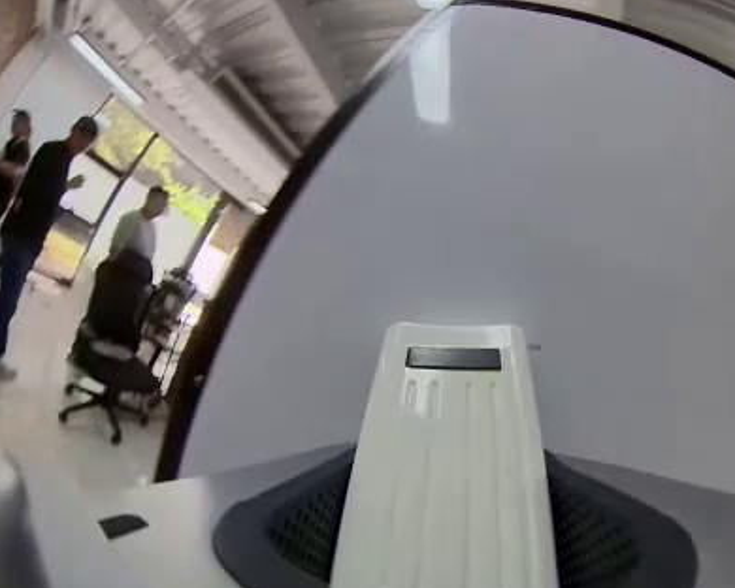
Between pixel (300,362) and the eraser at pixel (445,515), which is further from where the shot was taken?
pixel (300,362)
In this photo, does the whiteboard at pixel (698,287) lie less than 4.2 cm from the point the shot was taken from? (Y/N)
N.
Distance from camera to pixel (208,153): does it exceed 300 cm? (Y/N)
Y.
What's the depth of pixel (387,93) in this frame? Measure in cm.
18.4
